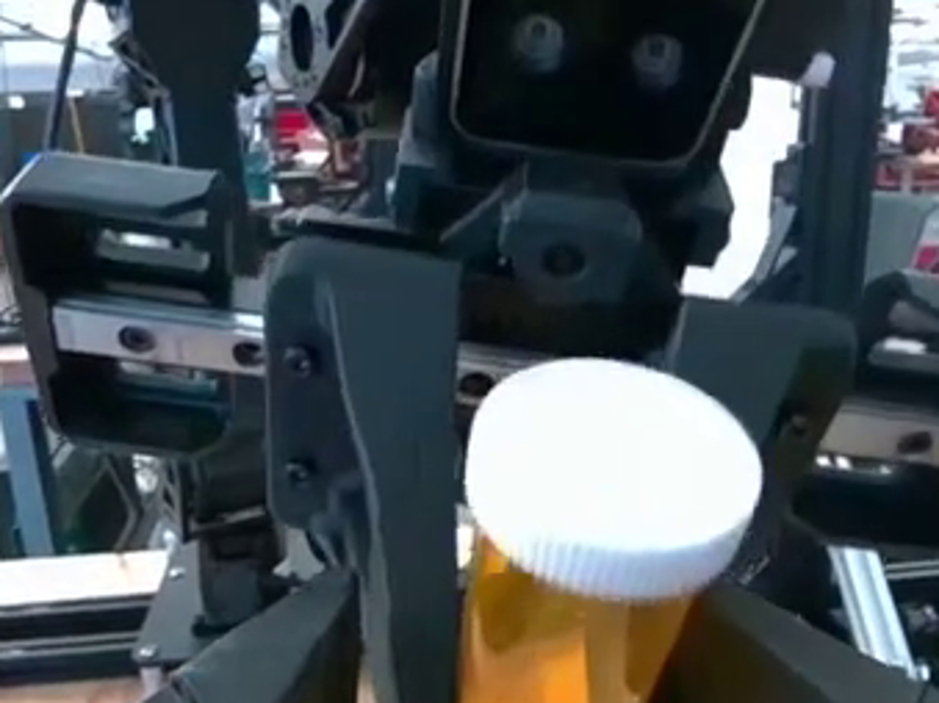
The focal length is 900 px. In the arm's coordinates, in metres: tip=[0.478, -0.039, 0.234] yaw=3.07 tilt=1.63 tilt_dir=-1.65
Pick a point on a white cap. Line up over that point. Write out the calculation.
White cap: pixel (613, 460)
Going straight down, the gripper lands: below the picture
Offset right in the picture: about 0.006 m
Offset up in the picture: about -0.022 m (measured parallel to the ground, though from here the point appears above the landing spot)
Picture right, in the arm's axes = (cos(yaw), sin(yaw)) = (cos(3.07), sin(3.07)) = (-0.997, 0.072)
Picture up, in the arm's axes = (-sin(yaw), cos(yaw)) = (-0.072, -0.997)
Move = offset right * picture right + offset up * picture up = 0.006 * (-0.997, 0.072) + (-0.022) * (-0.072, -0.997) = (-0.004, 0.022) m
New position = tip + move = (0.478, -0.039) + (-0.004, 0.022) = (0.474, -0.017) m
Distance to move = sqrt((-0.004)^2 + 0.022^2) = 0.022 m
Lined up before moving (within 0.02 m)? 0.022 >= 0.02, so no
